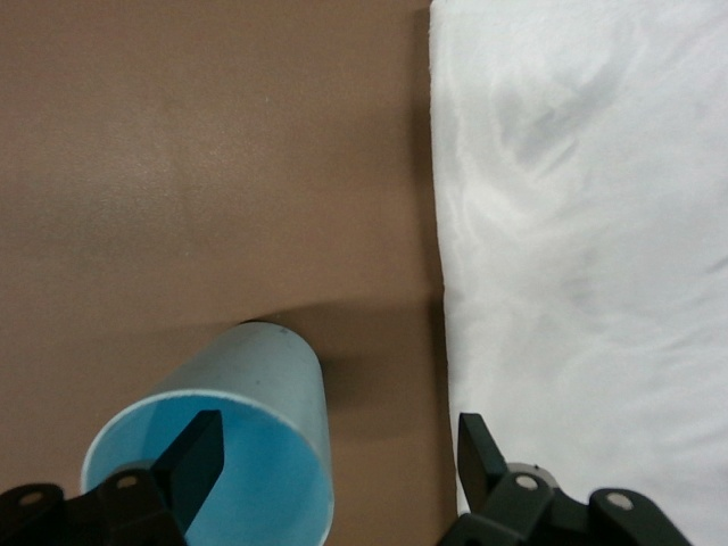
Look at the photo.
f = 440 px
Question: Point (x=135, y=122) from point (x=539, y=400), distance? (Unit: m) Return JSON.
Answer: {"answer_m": 0.221}

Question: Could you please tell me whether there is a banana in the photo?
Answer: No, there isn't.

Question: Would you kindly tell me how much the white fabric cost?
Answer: I'm sorry, but the photo can't tell me how much it cost.

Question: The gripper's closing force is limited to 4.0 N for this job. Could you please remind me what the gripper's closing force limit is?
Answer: The gripper's closing force limit is 4.0 N.

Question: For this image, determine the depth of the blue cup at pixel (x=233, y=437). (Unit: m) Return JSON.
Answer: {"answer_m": 0.206}

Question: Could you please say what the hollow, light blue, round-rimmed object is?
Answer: It looks like a cup.

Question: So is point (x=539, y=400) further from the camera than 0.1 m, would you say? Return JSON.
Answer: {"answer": true}

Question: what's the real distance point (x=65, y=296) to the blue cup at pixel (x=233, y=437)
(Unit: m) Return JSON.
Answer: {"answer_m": 0.101}

